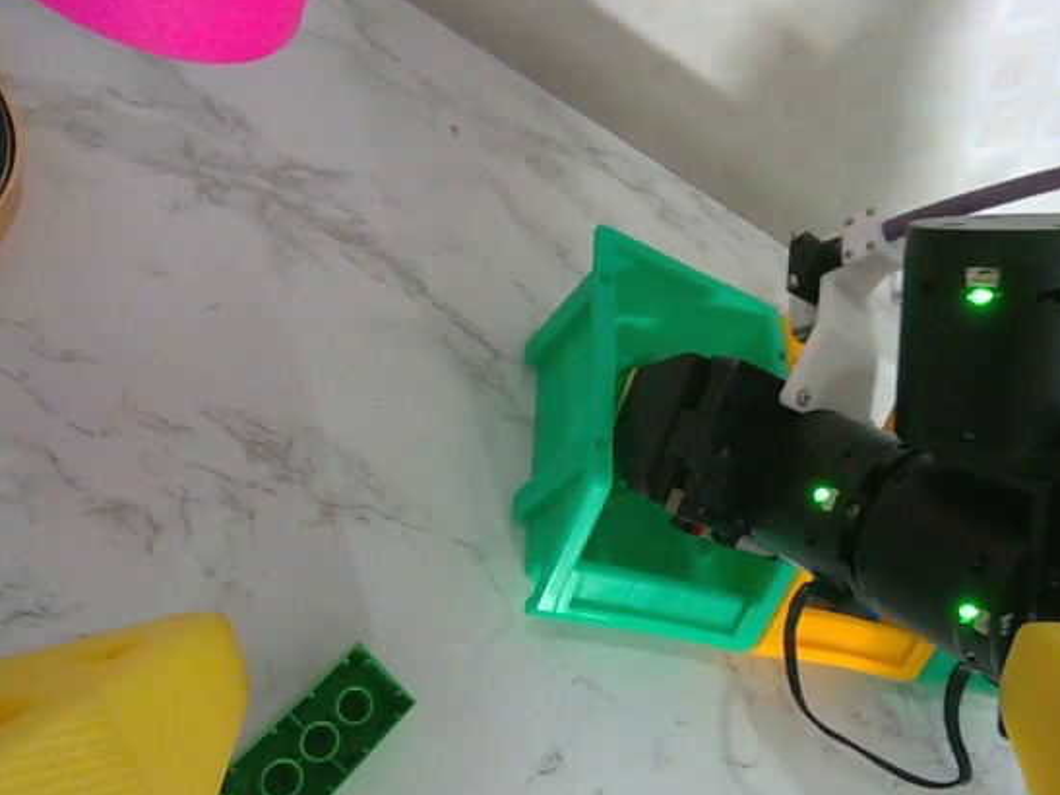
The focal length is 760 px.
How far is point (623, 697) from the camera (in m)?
0.351
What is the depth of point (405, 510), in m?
0.332
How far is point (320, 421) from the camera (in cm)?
32.9
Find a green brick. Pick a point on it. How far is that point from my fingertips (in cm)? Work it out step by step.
Where the fingertips would meet: pixel (623, 659), depth ≈ 9.5 cm
Green brick: pixel (297, 764), depth ≈ 24.8 cm
Ahead = object depth − fingertip depth = 24.8 − 9.5 = 15.3 cm
Right of the fingertips ≈ -10.6 cm
Down from the fingertips ≈ 8.3 cm
Distance = √(ahead² + right² + down²) = √(15.3² + (-10.6)² + 8.3²) = 20.4 cm
